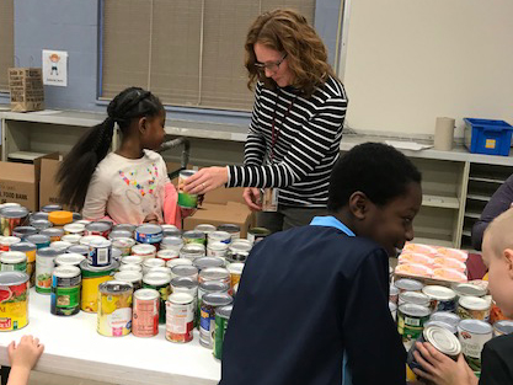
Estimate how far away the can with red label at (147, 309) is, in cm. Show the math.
Opposite edges: (146, 288), (144, 337)
Physical span: about 11.9 cm
Span in the image = sqrt((146 - 144)^2 + (337 - 288)^2) = 49 px
Focal length: about 660 px
Distance = focal length * physical span / span in the image = 660 * 11.9 / 49 = 160.3 cm
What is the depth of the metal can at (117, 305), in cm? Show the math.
Opposite edges: (116, 280), (113, 337)
Physical span: about 13.6 cm
Span in the image = sqrt((116 - 113)^2 + (337 - 280)^2) = 57 px
Distance = focal length * physical span / span in the image = 660 * 13.6 / 57 = 157.5 cm
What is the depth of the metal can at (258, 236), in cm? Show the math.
Opposite edges: (247, 234), (270, 234)
Physical span: about 7.0 cm
Span in the image = 270 - 247 = 23 px
Distance = focal length * physical span / span in the image = 660 * 7.0 / 23 = 200.9 cm
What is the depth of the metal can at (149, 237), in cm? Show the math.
Opposite edges: (135, 236), (163, 236)
Physical span: about 8.3 cm
Span in the image = 163 - 135 = 28 px
Distance = focal length * physical span / span in the image = 660 * 8.3 / 28 = 195.6 cm
